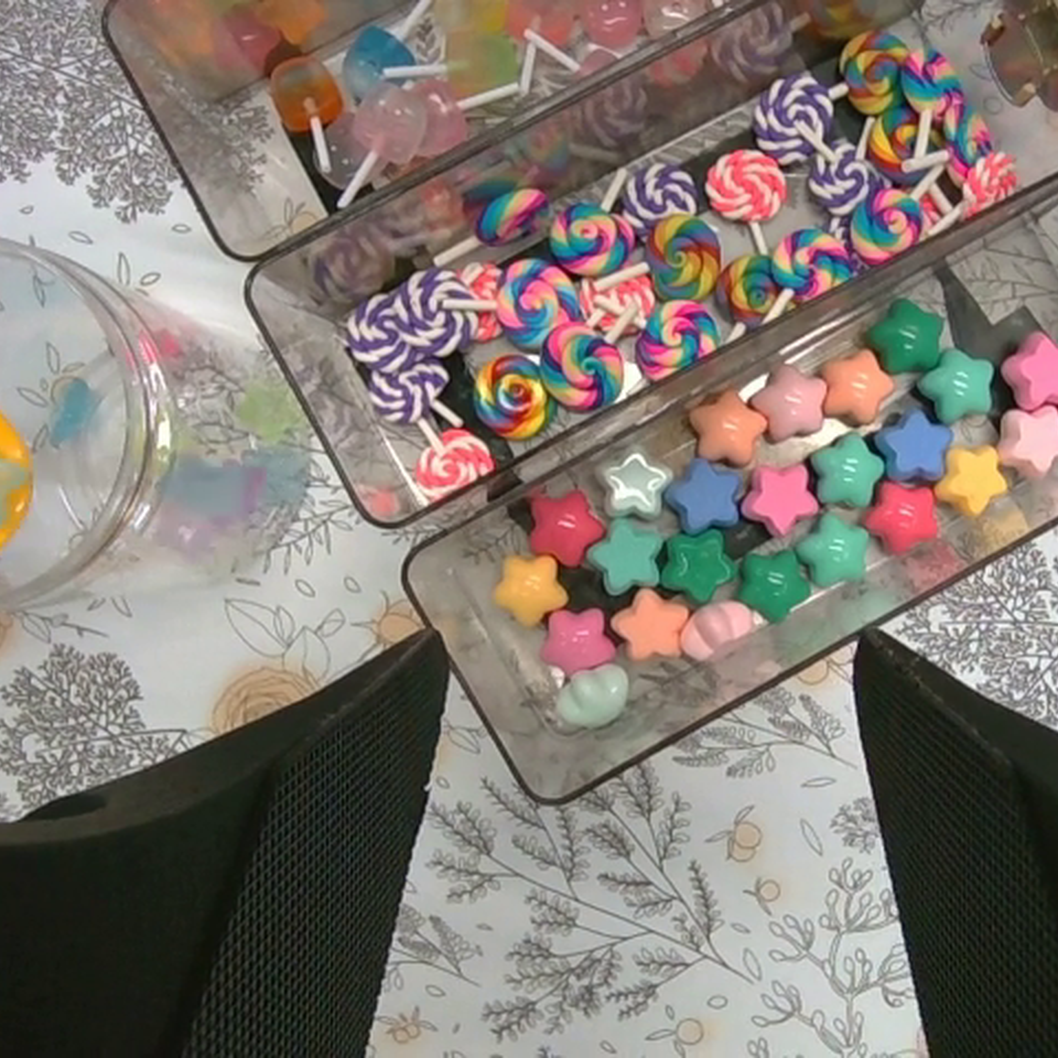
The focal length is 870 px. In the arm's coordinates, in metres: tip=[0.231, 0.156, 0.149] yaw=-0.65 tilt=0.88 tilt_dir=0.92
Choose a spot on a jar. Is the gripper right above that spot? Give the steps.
Jar: at (82, 419)
Where the gripper would land: (649, 605)
Gap right in the picture ≈ -0.119 m
Gap up in the picture ≈ 0.044 m
Picture right, in the arm's axes = (cos(yaw), sin(yaw)) = (cos(-0.65), sin(-0.65)) = (0.796, -0.605)
Picture up, in the arm's axes = (-sin(yaw), cos(yaw)) = (0.605, 0.796)
Move = gap right · picture right + gap up · picture up = -0.119 · (0.796, -0.605) + 0.044 · (0.605, 0.796) = (-0.068, 0.107) m
New position = tip + move = (0.231, 0.156) + (-0.068, 0.107) = (0.163, 0.263) m
Length of the move = √((-0.068)² + 0.107²) = 0.127 m
Lined up (within 0.02 m)? 0.127 ≥ 0.02, so no
